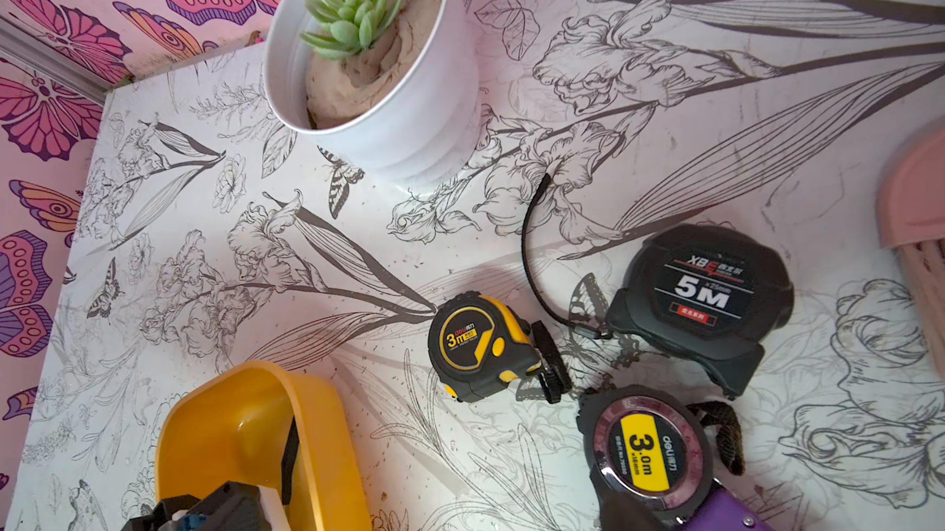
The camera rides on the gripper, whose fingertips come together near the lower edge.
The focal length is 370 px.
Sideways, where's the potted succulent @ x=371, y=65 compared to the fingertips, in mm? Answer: 36 mm to the left.
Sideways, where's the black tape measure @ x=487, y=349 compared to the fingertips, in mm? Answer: 34 mm to the right.
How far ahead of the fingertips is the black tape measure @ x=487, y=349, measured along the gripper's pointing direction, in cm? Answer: ~12.7 cm.
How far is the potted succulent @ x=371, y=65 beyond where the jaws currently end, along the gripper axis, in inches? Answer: ~7.3 in.
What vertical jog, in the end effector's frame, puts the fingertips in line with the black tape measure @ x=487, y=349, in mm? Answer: 33 mm down.
